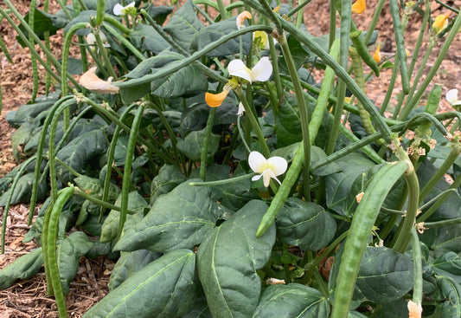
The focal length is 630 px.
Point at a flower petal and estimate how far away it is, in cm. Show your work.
Location: (97, 82)
Edges: (81, 75), (118, 92)
Size in the image = √((118 - 81)² + (92 - 75)²) = 41 px
Actual size ≈ 3.1 cm
Distance from the camera = focal length × actual size / size in the image = 630 × 3.1 / 41 = 47.6 cm
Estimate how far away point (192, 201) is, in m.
0.624
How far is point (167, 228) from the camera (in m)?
0.597
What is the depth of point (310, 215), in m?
0.577
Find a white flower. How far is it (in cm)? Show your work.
Location: (252, 73)
Edges: (227, 69), (272, 70)
Size in the image = √((272 - 227)² + (70 - 69)²) = 45 px
Actual size ≈ 3.7 cm
Distance from the camera = focal length × actual size / size in the image = 630 × 3.7 / 45 = 51.8 cm
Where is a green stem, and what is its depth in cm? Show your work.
Location: (302, 112)
Edges: (284, 35), (309, 200)
Size in the image = √((309 - 284)² + (200 - 35)²) = 167 px
Actual size ≈ 13.3 cm
Distance from the camera = focal length × actual size / size in the image = 630 × 13.3 / 167 = 50.2 cm
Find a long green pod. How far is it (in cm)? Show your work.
Location: (129, 168)
Edges: (118, 239), (139, 106)
Size in the image = √((139 - 118)² + (239 - 106)²) = 135 px
Actual size ≈ 14.1 cm
Distance from the camera = focal length × actual size / size in the image = 630 × 14.1 / 135 = 65.8 cm
